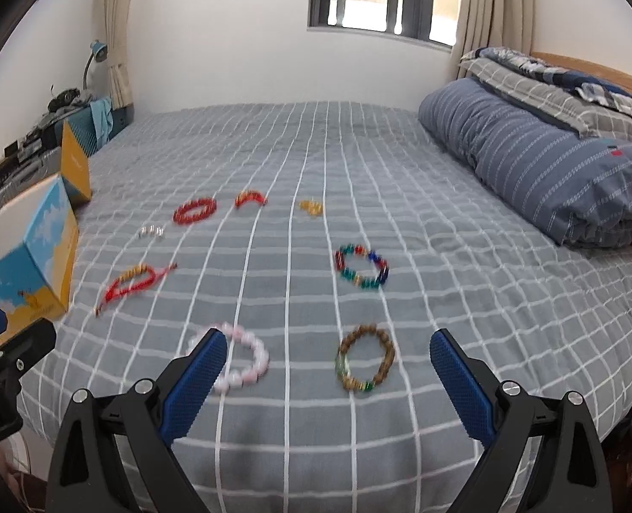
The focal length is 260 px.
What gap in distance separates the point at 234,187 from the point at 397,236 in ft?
1.055

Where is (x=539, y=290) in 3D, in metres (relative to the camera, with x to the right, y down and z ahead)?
(0.305, 0.045, 0.260)

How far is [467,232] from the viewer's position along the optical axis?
356mm

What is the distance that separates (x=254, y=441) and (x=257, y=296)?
0.479 ft

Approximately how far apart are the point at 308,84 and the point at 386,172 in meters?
0.796

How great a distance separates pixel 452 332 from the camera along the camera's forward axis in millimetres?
232

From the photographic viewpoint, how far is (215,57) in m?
0.930

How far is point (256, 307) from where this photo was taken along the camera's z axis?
0.254 m

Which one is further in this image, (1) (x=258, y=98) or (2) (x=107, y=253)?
(1) (x=258, y=98)

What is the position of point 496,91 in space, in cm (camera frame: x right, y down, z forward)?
(54.6, -51.8, 54.5)

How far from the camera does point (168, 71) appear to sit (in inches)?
37.09

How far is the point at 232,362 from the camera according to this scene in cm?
20.2

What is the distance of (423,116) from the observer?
910 millimetres

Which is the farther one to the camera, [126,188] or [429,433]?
[126,188]

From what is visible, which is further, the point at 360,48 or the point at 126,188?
the point at 360,48

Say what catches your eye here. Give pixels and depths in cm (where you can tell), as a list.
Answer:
- bed [473,282]: 28.3 cm
- brown bead bracelet [365,359]

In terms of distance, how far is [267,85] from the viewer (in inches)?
41.12

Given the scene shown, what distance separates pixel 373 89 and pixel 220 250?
114.0cm
